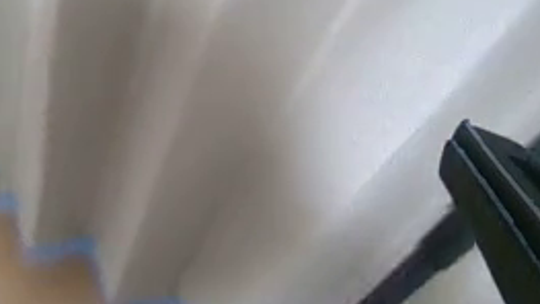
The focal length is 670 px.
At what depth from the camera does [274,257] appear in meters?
0.953

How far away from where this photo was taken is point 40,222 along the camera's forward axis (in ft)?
3.432

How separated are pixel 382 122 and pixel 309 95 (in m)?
0.082

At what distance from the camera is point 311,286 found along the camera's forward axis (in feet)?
3.177

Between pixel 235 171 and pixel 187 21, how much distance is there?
21.6 cm

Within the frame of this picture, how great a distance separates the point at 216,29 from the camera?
0.726 metres

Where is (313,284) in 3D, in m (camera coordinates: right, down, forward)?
(0.060, 0.190, 0.961)

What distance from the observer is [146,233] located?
3.245 ft

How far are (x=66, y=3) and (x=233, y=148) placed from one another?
0.866 feet

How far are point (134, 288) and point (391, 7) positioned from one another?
2.185ft

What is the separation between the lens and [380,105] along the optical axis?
714 millimetres

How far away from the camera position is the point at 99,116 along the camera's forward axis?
0.869 metres

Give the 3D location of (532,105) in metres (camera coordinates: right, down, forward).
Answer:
(0.241, -0.041, 0.665)

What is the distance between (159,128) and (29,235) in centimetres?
37.3

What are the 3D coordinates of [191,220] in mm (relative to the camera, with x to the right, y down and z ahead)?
(-112, 102, 962)

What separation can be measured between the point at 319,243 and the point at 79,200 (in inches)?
14.87

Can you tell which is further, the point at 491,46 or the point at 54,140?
the point at 54,140

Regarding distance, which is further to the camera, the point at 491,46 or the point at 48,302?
the point at 48,302

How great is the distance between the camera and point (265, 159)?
2.667ft

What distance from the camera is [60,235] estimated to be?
1.070 m
